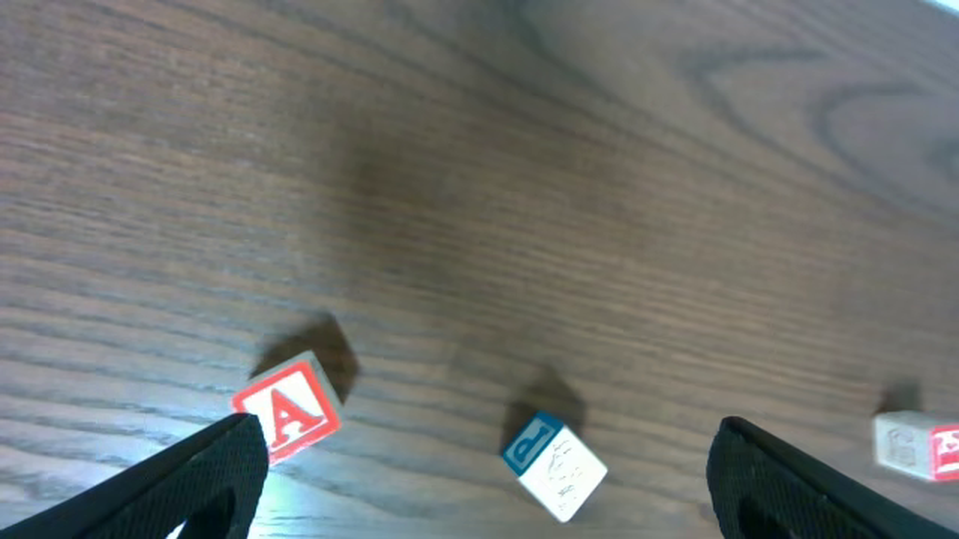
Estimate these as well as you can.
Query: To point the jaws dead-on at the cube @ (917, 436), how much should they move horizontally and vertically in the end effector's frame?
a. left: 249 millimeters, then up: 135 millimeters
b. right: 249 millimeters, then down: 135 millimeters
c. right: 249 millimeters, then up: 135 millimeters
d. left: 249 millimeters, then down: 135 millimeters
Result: b
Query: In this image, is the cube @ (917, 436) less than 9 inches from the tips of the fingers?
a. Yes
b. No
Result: b
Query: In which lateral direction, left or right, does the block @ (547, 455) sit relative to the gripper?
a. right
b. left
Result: a
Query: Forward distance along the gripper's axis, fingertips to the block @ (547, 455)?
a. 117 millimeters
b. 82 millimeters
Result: b
